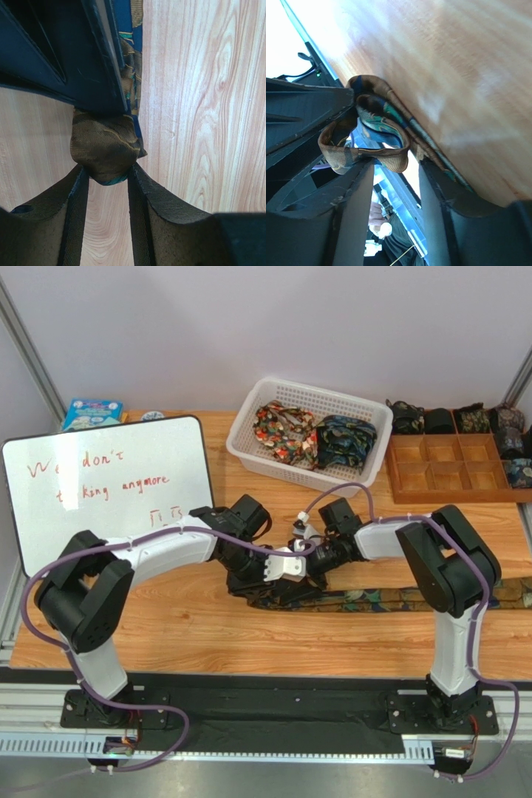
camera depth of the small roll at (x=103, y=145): 12.0 centimetres
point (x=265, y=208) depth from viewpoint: 22.0 centimetres
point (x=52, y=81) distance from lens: 10.0 centimetres
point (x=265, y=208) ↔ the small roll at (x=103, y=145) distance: 17.5 centimetres
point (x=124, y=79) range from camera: 12.6 centimetres
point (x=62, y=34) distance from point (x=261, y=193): 20.6 centimetres
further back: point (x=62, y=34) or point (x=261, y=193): point (x=261, y=193)
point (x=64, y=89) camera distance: 10.5 centimetres
